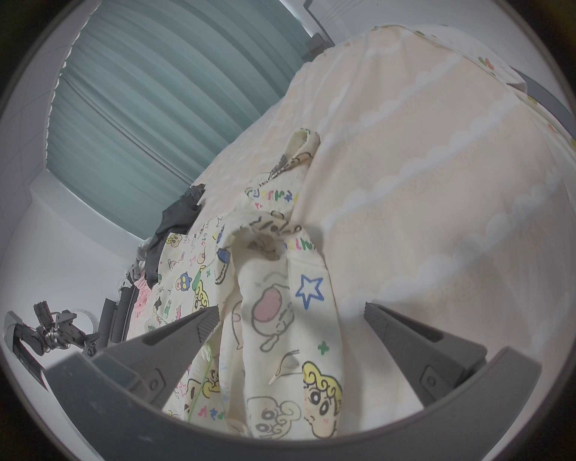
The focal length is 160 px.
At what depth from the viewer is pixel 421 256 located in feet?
0.25

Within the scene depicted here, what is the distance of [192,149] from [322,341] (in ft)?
5.62

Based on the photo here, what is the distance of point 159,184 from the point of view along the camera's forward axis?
142.8cm

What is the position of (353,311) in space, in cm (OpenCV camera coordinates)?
(4.3, 5.2, 8.9)

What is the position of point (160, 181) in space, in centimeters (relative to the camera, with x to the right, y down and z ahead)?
(-143.9, -55.8, 139.6)

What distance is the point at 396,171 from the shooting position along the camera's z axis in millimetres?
109

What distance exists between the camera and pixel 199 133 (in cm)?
113.9

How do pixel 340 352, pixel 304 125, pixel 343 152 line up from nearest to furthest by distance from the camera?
pixel 340 352 < pixel 343 152 < pixel 304 125

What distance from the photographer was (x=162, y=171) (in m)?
1.31

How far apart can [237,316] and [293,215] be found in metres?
0.11

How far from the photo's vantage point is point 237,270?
12.3 cm

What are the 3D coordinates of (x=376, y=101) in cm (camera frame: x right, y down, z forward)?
(9.8, -14.1, 12.4)

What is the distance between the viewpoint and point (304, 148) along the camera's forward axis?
0.517ft

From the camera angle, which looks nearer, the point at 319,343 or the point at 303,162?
the point at 319,343

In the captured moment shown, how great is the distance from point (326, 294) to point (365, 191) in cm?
9.0

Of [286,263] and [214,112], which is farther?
[214,112]

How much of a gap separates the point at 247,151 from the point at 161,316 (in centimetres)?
55.9

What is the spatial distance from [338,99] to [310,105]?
0.261ft

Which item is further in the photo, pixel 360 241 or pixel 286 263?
pixel 286 263

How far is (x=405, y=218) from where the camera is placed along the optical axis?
92 mm

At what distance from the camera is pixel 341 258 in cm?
11.3

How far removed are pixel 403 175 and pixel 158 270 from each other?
0.57 meters

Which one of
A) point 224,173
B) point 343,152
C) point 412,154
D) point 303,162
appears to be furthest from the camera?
point 224,173
